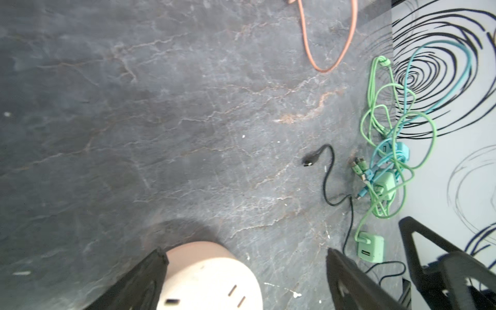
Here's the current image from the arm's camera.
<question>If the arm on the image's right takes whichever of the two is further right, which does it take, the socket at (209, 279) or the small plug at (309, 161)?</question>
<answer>the small plug</answer>
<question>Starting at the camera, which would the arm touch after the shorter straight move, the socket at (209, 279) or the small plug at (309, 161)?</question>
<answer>the socket</answer>
